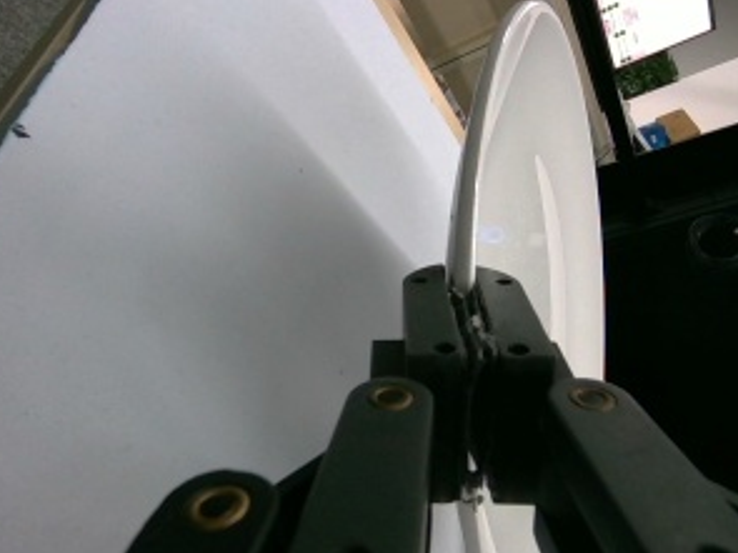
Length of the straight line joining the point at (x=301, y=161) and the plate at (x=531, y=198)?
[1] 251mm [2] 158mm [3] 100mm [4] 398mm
[3] 100mm
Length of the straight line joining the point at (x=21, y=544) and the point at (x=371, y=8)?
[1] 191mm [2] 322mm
[2] 322mm
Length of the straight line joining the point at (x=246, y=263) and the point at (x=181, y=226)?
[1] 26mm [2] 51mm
[1] 26mm
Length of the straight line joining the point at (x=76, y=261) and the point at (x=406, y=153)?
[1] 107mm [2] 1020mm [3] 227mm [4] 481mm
[3] 227mm
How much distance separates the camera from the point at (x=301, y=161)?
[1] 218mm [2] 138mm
[1] 218mm
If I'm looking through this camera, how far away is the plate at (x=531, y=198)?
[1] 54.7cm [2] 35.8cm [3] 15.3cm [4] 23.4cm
[4] 23.4cm
